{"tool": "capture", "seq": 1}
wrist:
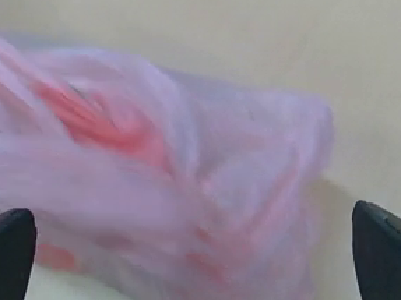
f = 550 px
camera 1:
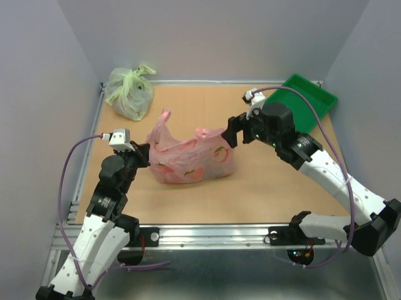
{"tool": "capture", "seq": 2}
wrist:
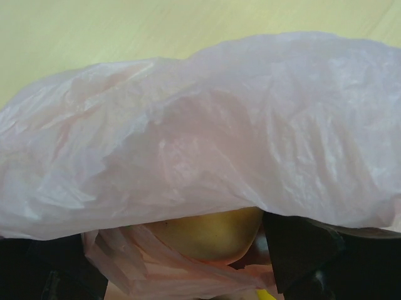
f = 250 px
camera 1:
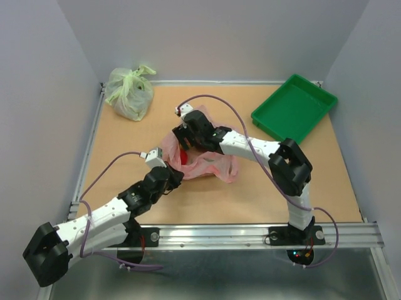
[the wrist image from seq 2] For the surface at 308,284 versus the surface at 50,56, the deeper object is the surface at 50,56.
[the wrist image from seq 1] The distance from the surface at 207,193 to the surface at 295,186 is 5.5 centimeters.
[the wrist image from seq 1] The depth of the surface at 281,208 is 33.6 centimeters.
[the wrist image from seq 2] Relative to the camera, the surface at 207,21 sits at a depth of 24.6 centimeters.
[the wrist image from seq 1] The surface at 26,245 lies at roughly 14.5 centimeters from the camera.
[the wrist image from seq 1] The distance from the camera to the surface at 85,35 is 48.3 centimeters.
